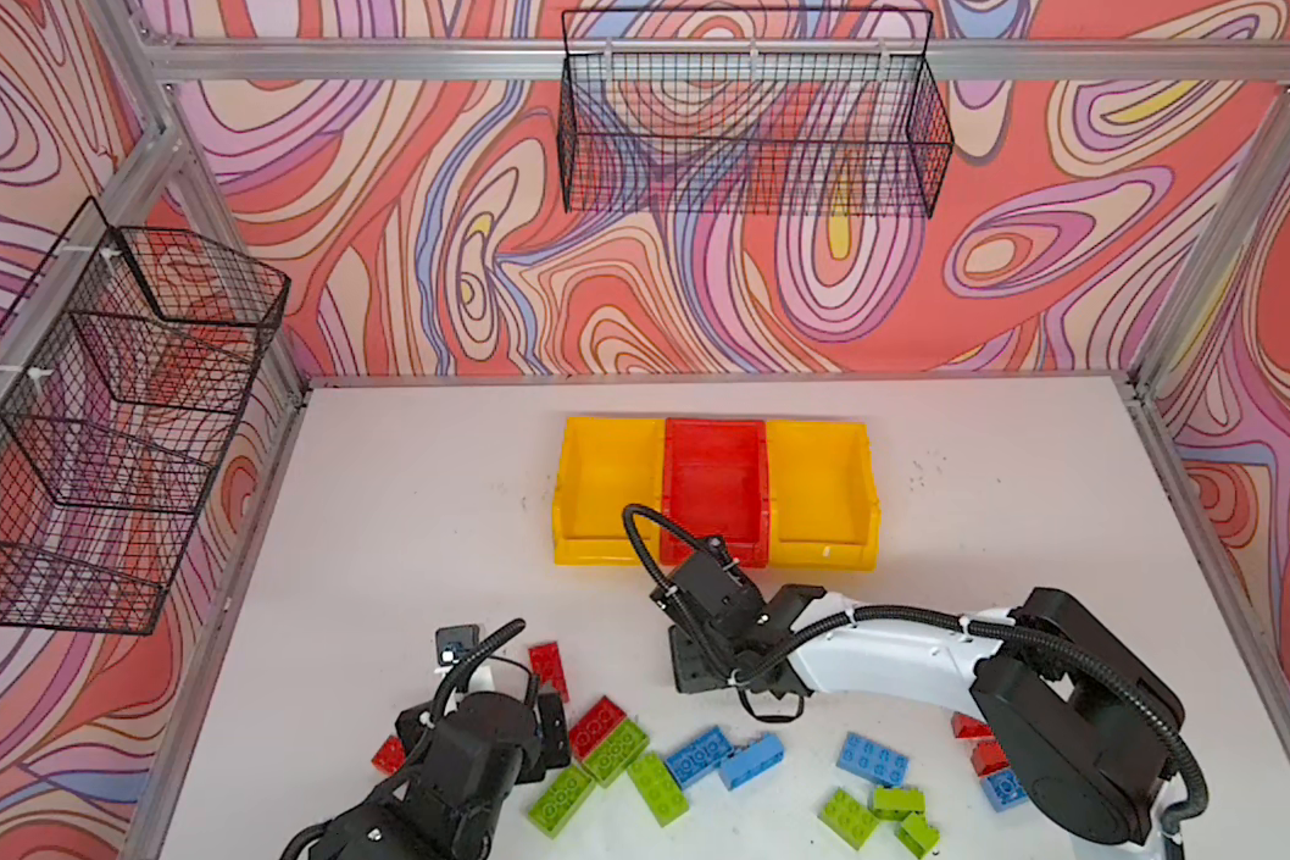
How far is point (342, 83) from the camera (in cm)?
96.8
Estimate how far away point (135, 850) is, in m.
0.883
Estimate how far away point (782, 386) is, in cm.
128.6
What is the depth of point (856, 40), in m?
0.945
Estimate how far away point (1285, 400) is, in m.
1.004
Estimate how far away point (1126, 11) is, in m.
0.926
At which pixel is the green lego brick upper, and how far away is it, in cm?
(618, 748), 88.3 cm
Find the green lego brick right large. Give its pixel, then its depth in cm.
(855, 821), 84.0 cm
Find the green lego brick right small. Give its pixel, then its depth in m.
(905, 803), 0.851 m
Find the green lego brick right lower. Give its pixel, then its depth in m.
(921, 837), 0.825 m
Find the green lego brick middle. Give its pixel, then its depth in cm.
(663, 797), 85.9 cm
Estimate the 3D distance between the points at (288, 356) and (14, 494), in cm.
54.3
